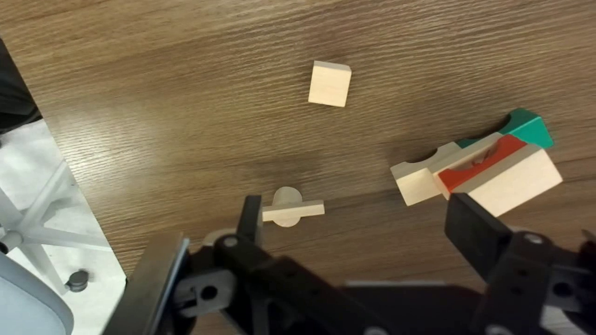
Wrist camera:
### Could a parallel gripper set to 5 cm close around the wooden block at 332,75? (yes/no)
Yes

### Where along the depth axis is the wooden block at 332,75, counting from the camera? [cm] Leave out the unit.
27.4

